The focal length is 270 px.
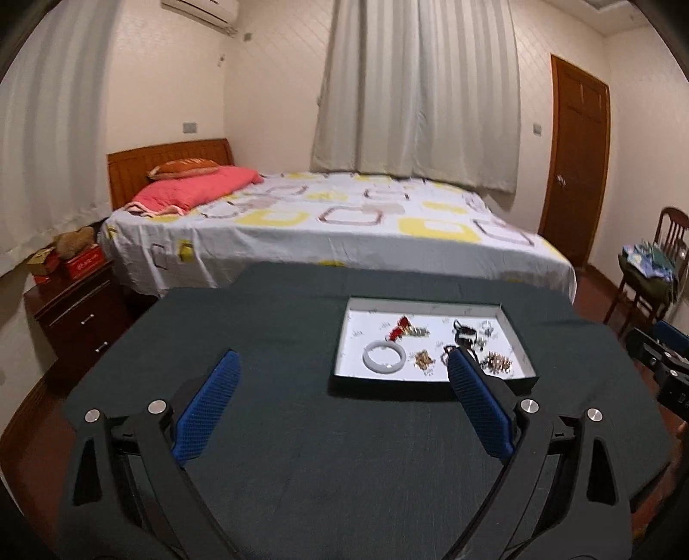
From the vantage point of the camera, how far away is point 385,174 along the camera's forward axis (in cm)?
193.2

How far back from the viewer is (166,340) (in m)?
0.422

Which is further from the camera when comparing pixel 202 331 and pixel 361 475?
pixel 202 331

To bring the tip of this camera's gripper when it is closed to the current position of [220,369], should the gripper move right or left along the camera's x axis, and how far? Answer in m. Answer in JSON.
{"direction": "left", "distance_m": 0.049}

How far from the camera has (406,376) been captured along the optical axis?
0.382 m

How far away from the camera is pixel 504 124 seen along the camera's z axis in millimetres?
1552

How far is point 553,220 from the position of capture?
72.41 inches

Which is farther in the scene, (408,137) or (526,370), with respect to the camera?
(408,137)

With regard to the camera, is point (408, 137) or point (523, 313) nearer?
point (523, 313)

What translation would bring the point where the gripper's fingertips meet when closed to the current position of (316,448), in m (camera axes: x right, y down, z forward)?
(-0.035, 0.173, 0.146)

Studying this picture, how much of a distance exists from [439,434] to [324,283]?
46.1 centimetres

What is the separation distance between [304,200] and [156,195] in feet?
2.633

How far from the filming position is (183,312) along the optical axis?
50.3 centimetres

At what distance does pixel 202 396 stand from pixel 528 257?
864 millimetres

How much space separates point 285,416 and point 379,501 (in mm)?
166

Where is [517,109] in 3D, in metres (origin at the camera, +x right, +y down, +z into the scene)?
(1.377, -1.352, 1.461)

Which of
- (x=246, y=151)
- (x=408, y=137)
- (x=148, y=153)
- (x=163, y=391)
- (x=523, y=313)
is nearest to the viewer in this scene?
(x=163, y=391)

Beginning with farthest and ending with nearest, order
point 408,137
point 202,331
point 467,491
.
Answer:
1. point 408,137
2. point 202,331
3. point 467,491

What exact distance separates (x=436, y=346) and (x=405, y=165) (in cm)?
174.5

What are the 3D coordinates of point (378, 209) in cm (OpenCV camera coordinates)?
(13.4, -27.4, 102.7)

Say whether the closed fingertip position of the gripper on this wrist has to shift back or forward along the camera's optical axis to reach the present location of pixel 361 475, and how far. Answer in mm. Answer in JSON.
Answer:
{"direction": "forward", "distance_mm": 114}

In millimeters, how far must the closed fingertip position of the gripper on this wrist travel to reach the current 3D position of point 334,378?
239

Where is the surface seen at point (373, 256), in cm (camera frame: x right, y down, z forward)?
(8.1, -6.5, 75.9)

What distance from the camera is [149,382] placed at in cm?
32.8

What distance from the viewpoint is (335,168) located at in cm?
197.9

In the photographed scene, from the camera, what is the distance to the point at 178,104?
1.355 meters

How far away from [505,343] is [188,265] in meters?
1.003
